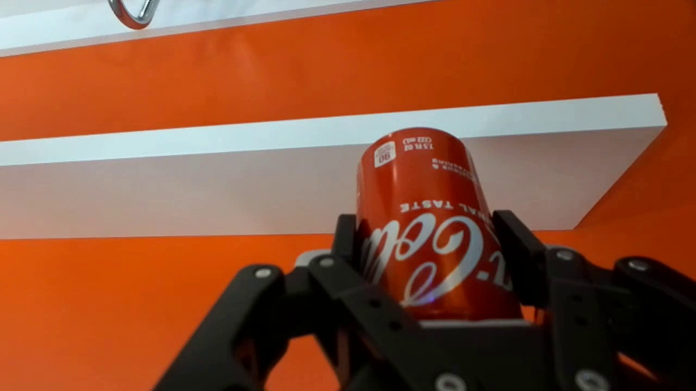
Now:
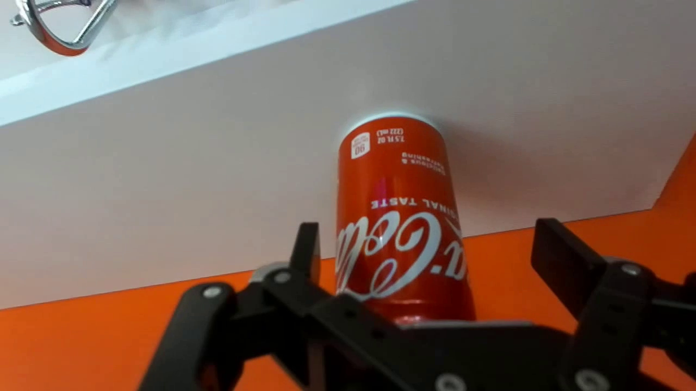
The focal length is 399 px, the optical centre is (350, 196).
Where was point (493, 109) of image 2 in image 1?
[481, 179]
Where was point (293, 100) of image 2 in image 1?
hidden
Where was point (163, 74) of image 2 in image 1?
[299, 145]
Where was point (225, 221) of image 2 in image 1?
[294, 209]
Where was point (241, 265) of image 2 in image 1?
[289, 231]
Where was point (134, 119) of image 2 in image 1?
[269, 160]
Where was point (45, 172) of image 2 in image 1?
[193, 175]
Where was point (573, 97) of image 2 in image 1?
[527, 179]
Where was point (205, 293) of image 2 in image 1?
on the gripper
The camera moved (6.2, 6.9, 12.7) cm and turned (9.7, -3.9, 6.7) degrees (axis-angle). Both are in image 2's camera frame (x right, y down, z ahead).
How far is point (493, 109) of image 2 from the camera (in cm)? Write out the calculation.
Match in image 1: (481, 179)
Lens distortion: small
Corrected for the turn = (481, 179) rotated by (-9.7, 3.9, -6.7) degrees = (513, 230)
Parallax in y = 230 - 109 = 121 px
Pixels from centre = 230 - 196 = 34 px
Depth = (focal length × move down - pixels from centre × move ahead) / parallax = (399 × 6.9 - 34 × 12.7) / 121 = (2753.1 - 431.8) / 121 = 2321.3 / 121 = 19.2 cm
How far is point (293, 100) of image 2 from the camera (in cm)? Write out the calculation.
Match in image 1: hidden, so can't triangulate
Depth ≈ 18.5 cm
